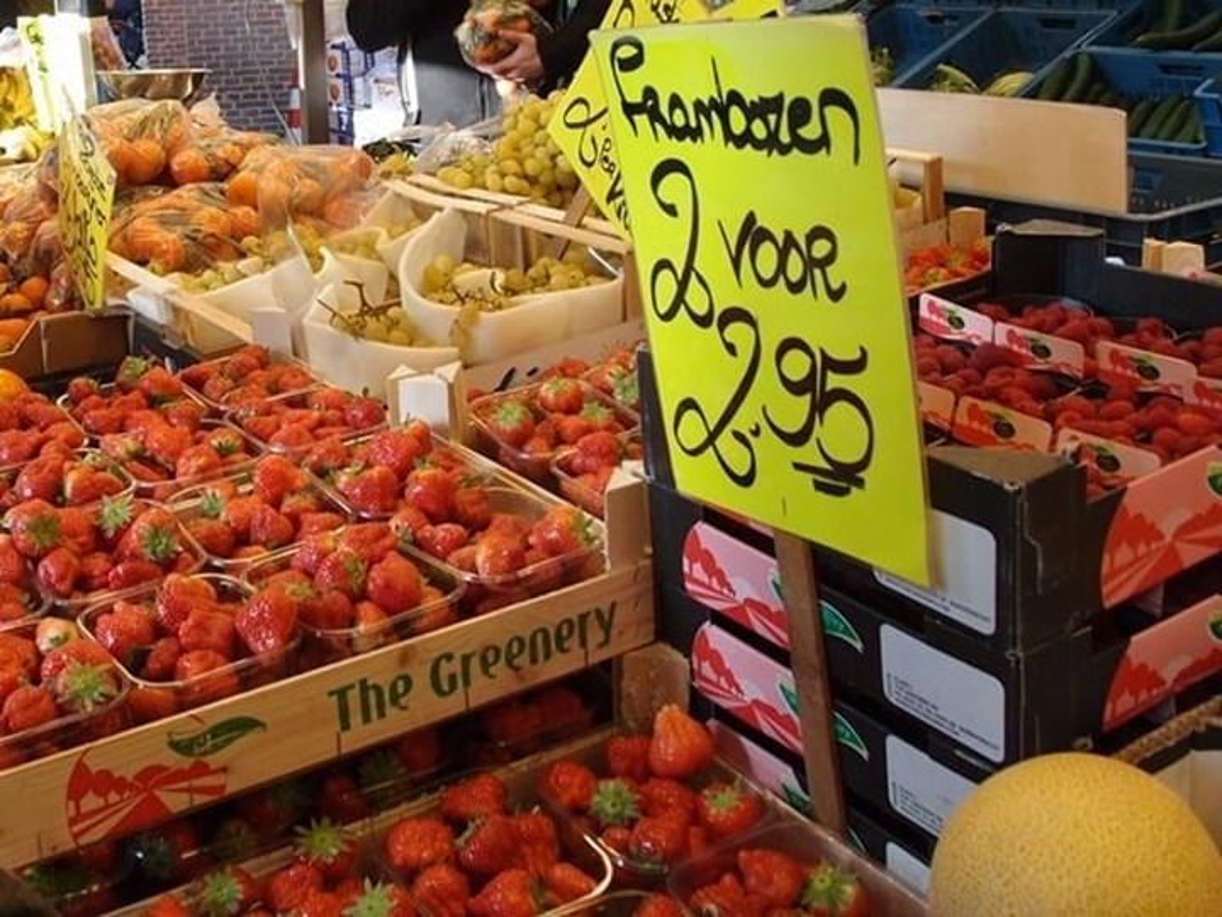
Is the plastic punnet of strawberries at pixel (652, 795) located more distant from the camera compared to the blue plastic crate at pixel (1010, 45)? no
From where this photo was taken, how far away is the clear plastic container at pixel (807, 853)? (in m) Digits only. 1.47
Is the distance from the camera to the wooden sign post greater than the distance to the spot at pixel (340, 634)? no
How much further from the camera does the spot at pixel (778, 675) appear to be than the spot at pixel (869, 342)? (in m) Digits only. 0.23
The strawberry at pixel (773, 875) is how far from the camera? (in m) Digits only. 1.44
How far is the clear plastic container at pixel (807, 853) located from the wooden sign post at pixel (774, 303)? (in m) Digits only. 0.36
How far from the camera would you say the spot at pixel (33, 591) is? (in m) Digits only. 1.63
